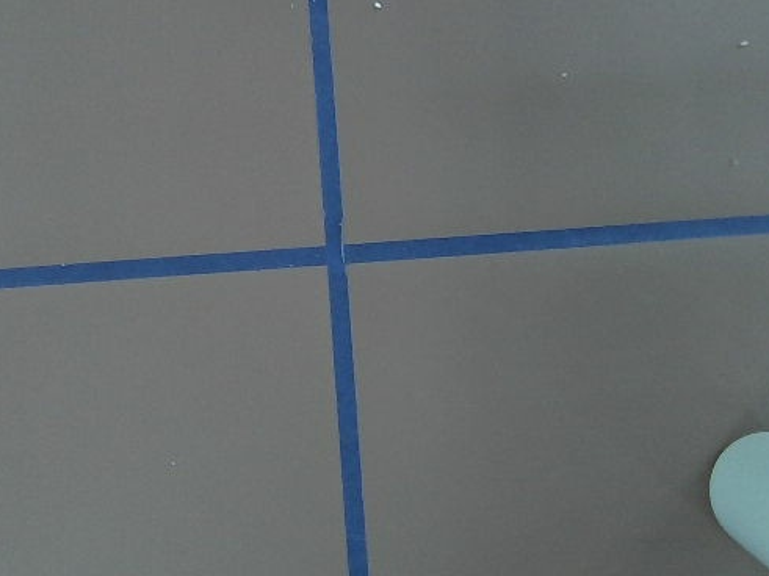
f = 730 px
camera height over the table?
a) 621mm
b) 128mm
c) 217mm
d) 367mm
d
